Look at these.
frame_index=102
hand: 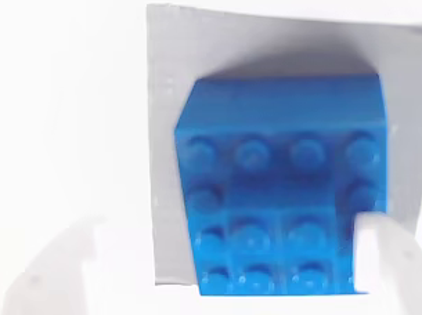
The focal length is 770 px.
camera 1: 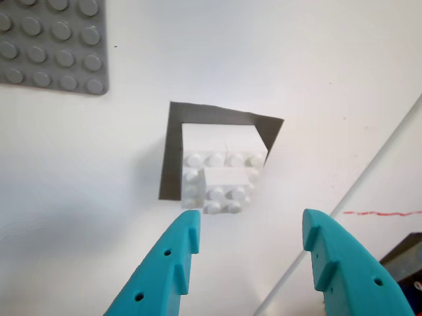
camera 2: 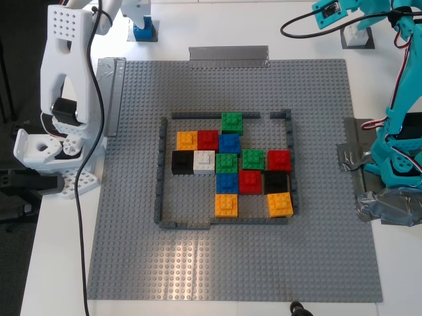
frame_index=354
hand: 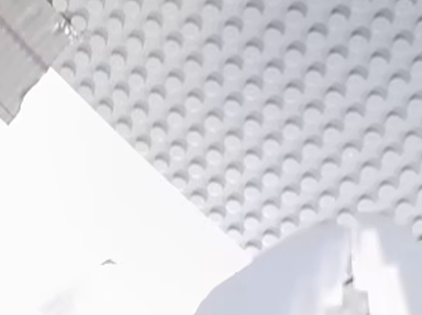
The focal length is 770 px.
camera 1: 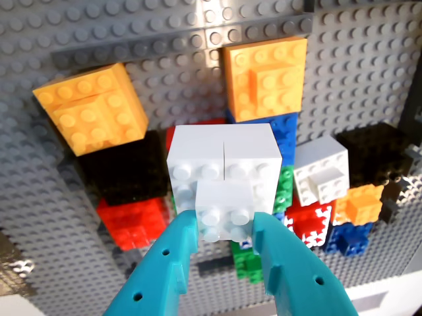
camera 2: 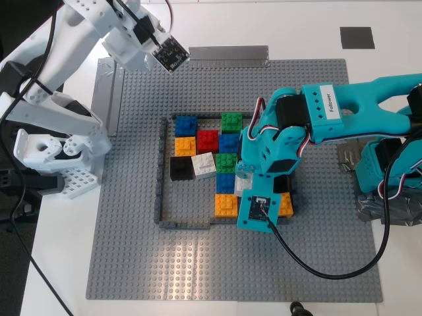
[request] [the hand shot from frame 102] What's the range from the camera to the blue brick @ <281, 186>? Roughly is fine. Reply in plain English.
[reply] About 12 cm from the camera.
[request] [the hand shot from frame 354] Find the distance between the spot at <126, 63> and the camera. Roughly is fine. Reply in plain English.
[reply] Close to 22 cm.
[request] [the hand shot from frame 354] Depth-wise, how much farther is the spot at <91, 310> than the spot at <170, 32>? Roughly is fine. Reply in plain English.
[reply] About 7 cm.
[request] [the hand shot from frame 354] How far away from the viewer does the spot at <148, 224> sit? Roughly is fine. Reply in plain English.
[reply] It's roughly 25 cm from the lens.
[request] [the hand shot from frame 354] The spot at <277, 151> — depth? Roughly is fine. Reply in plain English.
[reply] 22 cm or so.
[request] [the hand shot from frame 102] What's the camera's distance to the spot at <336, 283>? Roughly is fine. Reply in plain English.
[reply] Close to 12 cm.
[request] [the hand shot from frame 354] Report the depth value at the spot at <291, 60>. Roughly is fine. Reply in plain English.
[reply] Approximately 20 cm.
